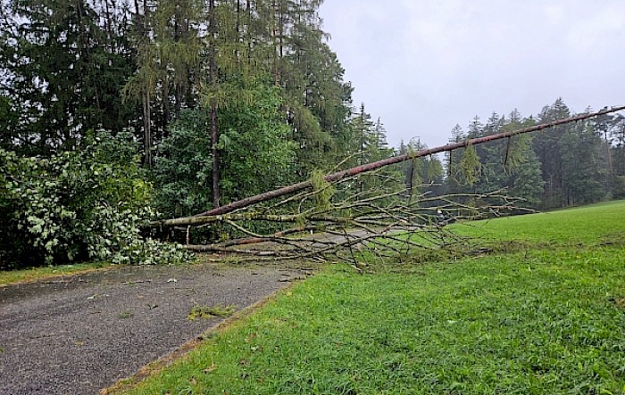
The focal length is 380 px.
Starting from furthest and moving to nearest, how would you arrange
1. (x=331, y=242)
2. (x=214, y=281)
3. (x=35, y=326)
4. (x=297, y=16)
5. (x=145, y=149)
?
(x=297, y=16)
(x=145, y=149)
(x=331, y=242)
(x=214, y=281)
(x=35, y=326)

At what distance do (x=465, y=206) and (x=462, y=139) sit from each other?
5.95 ft

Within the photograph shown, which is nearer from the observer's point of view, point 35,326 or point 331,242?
point 35,326

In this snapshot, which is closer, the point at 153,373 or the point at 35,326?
the point at 153,373

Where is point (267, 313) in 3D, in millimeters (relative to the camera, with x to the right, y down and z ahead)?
(-446, 1148, 3746)

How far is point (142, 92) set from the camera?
12523 mm

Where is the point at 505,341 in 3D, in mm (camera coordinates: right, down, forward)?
(1336, 1000, 2617)

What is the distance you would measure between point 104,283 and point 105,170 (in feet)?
8.76

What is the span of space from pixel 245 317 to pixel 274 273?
9.18 feet

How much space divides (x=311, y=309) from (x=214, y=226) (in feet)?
26.2

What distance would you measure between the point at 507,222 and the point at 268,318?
679 inches

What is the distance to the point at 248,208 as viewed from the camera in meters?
9.41

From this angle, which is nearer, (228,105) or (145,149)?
(228,105)

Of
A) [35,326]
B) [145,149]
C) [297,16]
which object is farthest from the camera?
[297,16]

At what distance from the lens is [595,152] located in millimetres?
41219

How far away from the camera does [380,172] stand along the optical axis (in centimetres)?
1011

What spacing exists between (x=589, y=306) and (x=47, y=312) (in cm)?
496

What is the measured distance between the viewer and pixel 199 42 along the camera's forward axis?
11.2 meters

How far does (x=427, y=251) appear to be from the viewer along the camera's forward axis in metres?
7.58

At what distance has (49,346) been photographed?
293 centimetres

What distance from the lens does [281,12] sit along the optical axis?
18.0m

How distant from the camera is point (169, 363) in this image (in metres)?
2.62

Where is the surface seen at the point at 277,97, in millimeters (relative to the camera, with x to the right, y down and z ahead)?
(-1295, -3672, 13906)
